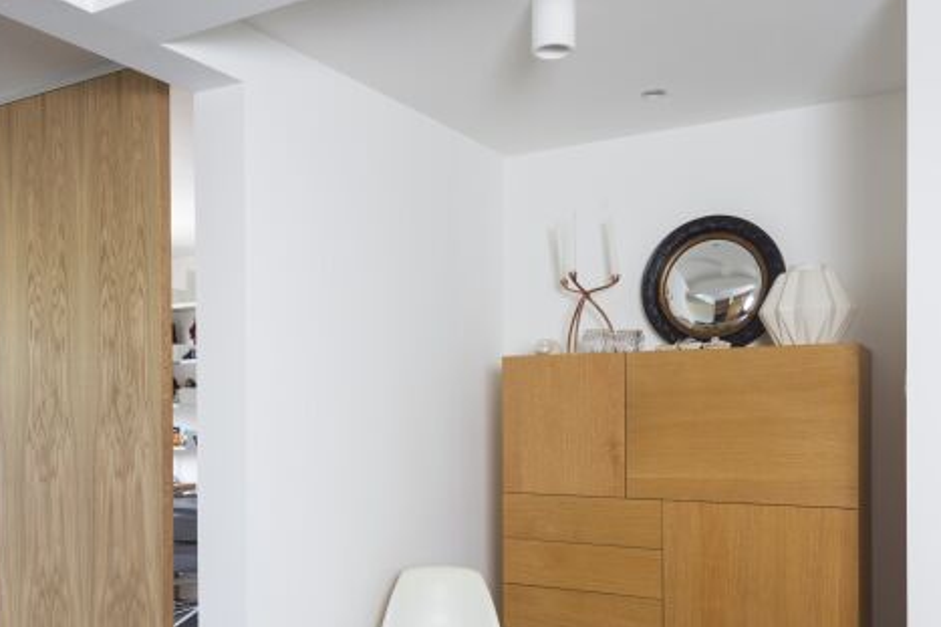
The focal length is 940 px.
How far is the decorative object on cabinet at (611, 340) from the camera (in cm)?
334.8
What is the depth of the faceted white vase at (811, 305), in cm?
292.0
